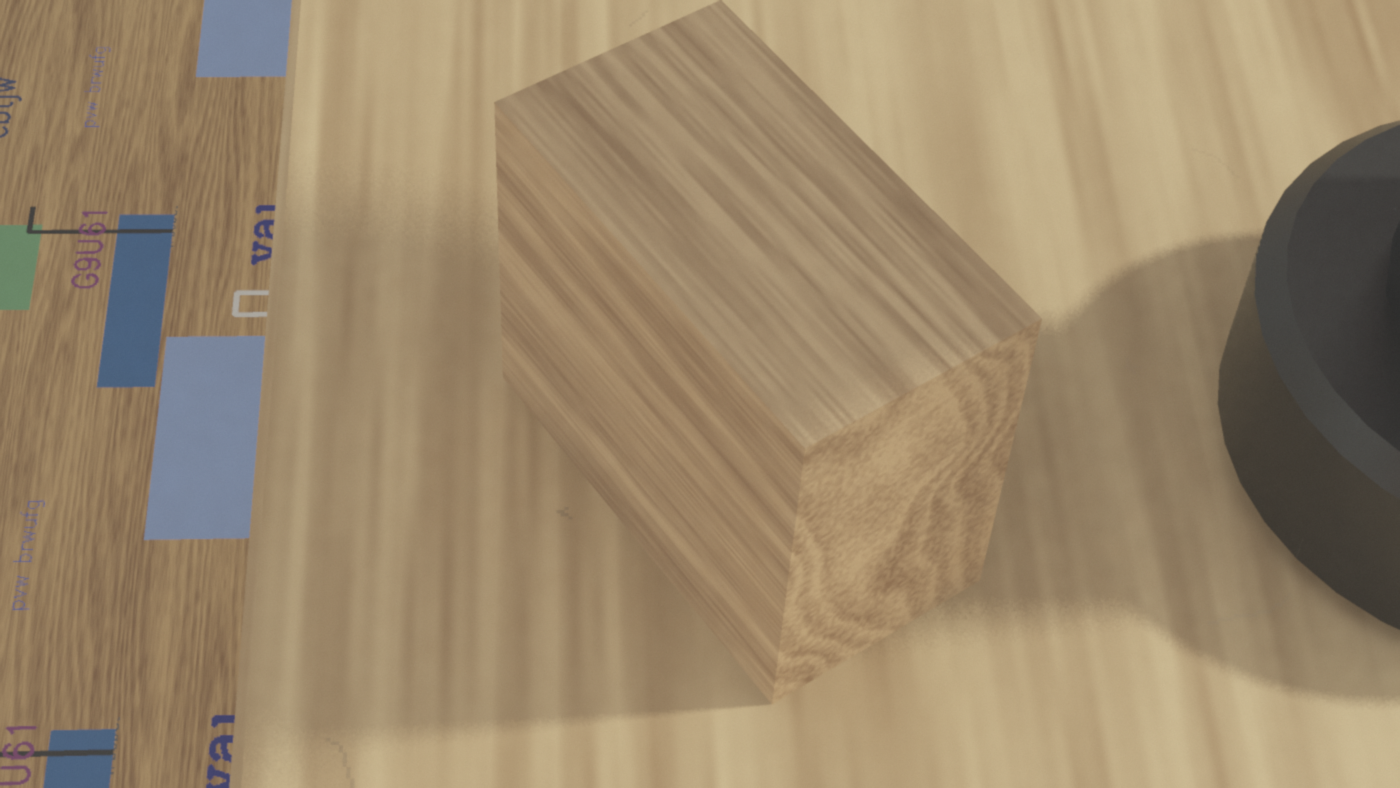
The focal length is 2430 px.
**Question:** 50 centimetres: is the block seen at [755, 342] farther than that from the camera?
A. No B. Yes
**Answer:** A

**Question:** Which sits closer to the camera, the point at [809, 285] or the point at [201, 526], in this frame?
A. the point at [809, 285] B. the point at [201, 526]
**Answer:** A

**Question:** distance camera the point at [1026, 368]
A. 8.9 centimetres B. 21.5 centimetres C. 33.4 centimetres D. 13.9 centimetres
**Answer:** C

**Question:** What's the spatial distance between the block seen at [755, 342] and the point at [809, 285]?
**Answer:** 1.3 centimetres.

**Question:** Which of the point at [190, 650] and the point at [935, 549] is at the greater distance from the camera?
A. the point at [935, 549] B. the point at [190, 650]
**Answer:** B

**Question:** Quick check: how far is the point at [201, 526] from the point at [935, 549]?
A. 154.2 centimetres B. 80.1 centimetres C. 41.6 centimetres D. 21.6 centimetres
**Answer:** B

**Question:** Estimate the true distance between the point at [190, 650] and the point at [1384, 258].
A. 132.2 centimetres B. 78.4 centimetres
**Answer:** B

**Question:** The point at [648, 46] — depth?
A. 35.6 centimetres B. 58.5 centimetres
**Answer:** A

